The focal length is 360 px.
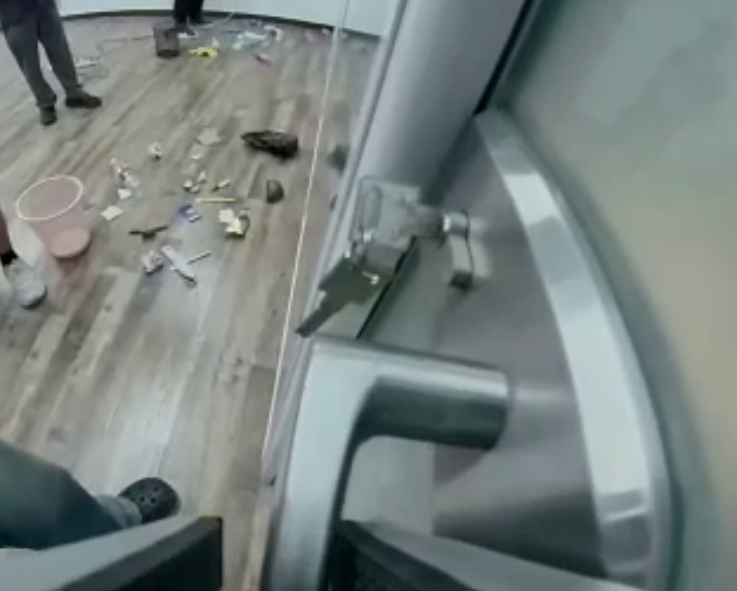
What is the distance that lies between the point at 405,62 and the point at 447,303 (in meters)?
0.090

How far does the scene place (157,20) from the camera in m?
2.917

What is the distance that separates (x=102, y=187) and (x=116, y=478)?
136.1cm

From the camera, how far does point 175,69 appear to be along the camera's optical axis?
233.3cm

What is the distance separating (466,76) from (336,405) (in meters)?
0.120

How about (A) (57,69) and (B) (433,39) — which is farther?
(A) (57,69)

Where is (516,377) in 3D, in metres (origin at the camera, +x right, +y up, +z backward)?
(0.036, -0.019, -0.085)

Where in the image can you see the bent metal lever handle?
(334,469)

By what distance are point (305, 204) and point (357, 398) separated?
1672 mm

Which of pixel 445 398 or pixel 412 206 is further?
pixel 412 206

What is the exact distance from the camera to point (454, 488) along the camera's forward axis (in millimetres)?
114

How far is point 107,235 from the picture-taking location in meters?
1.263

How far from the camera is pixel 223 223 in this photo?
146.8 cm

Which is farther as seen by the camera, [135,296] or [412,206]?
[135,296]

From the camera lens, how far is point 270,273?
4.539 feet

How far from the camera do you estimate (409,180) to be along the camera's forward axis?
160 mm

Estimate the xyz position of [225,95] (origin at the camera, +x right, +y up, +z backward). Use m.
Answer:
(-0.910, 1.401, -2.196)

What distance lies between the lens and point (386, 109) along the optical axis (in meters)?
0.143
